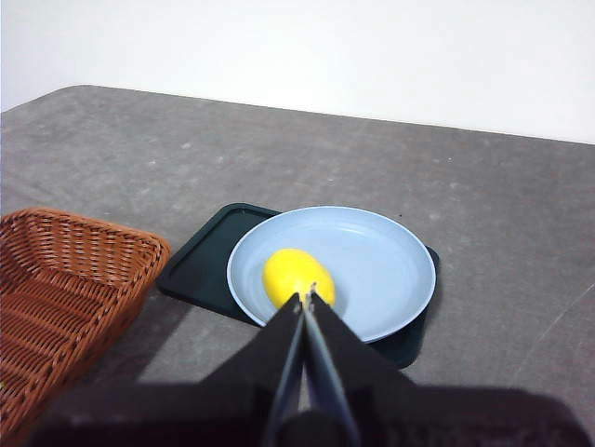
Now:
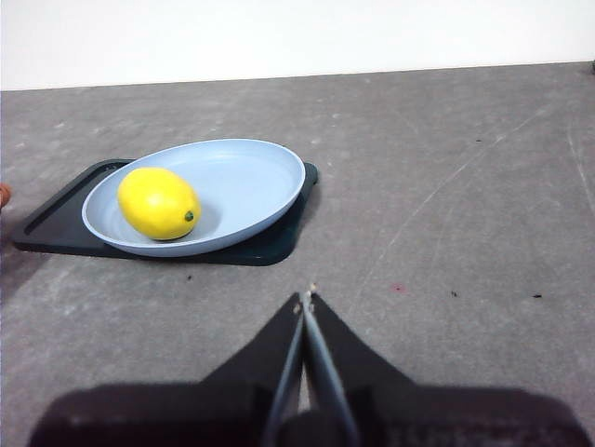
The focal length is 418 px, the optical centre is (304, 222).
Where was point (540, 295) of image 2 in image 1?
out of view
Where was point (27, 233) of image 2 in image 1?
[170, 277]
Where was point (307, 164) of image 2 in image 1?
[428, 248]
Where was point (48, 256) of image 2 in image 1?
[189, 307]
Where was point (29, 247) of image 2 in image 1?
[172, 294]
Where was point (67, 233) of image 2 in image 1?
[205, 285]
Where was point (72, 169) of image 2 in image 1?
[202, 204]
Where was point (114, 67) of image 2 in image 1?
[236, 87]
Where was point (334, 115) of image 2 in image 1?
[452, 184]
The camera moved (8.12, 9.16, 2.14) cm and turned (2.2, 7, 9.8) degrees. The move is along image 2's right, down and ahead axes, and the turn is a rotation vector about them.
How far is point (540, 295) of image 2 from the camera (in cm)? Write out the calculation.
Match in image 1: out of view, so can't triangulate
Depth ≈ 28.0 cm
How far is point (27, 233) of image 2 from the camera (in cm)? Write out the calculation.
Match in image 1: (170, 277)
Lens distortion: small
With the camera's turn undone = (170, 277) rotated by (-2.2, -7, -9.8) degrees = (124, 324)
Shift in x = 124 − 27 = 97 px
Pixels from centre = 124 − 304 = -180 px
Depth = (focal length × move right − pixels from centre × move ahead) ÷ shift = (418 × 8.12 − (-180) × 2.14) ÷ 97 = (3394.16 − (-385.2)) ÷ 97 = 3779.36 ÷ 97 = 39.0 cm
